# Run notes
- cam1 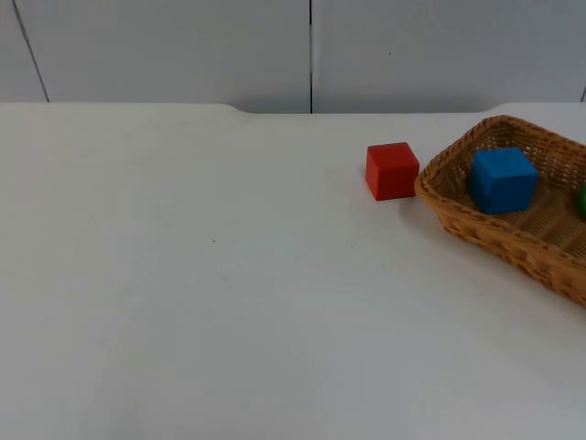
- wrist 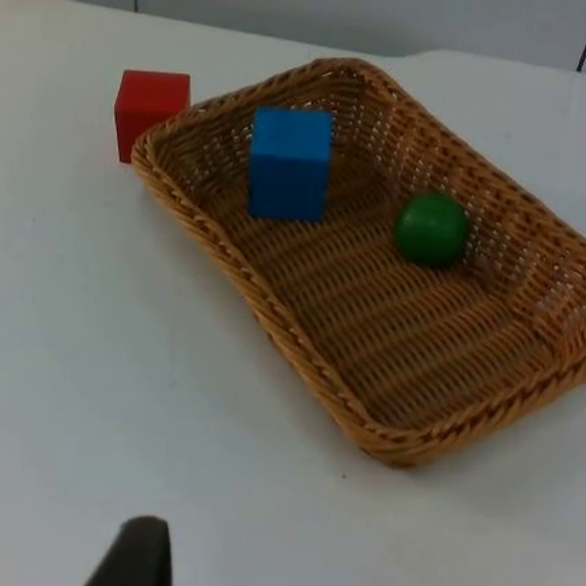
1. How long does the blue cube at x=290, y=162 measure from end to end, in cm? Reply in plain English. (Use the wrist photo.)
7.0 cm.
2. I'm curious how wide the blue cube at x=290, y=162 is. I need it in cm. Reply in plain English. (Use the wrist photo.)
Close to 5.0 cm.
